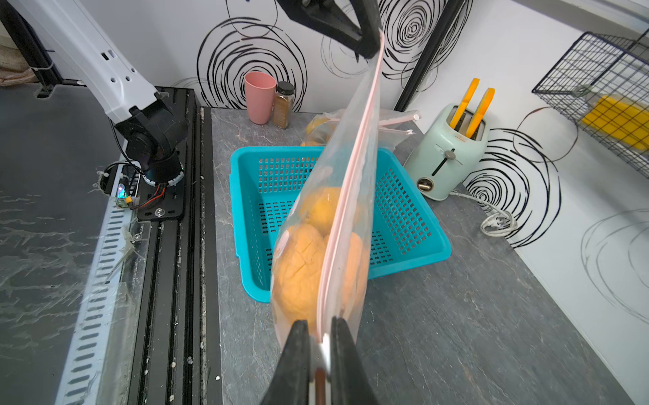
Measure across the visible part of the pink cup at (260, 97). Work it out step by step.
Real size ≈ 7.2 cm
Opposite edges: (245, 97), (273, 97)
Size in the image = 273 - 245 = 28 px
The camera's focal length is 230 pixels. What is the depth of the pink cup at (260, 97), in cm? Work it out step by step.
Distance = focal length * real size / size in the image = 230 * 7.2 / 28 = 59.1 cm
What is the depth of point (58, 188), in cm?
39.3
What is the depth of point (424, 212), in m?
0.438
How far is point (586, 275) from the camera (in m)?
0.474
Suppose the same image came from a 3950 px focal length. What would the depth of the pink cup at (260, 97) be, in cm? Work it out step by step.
Distance = focal length * real size / size in the image = 3950 * 7.2 / 28 = 1015.7 cm
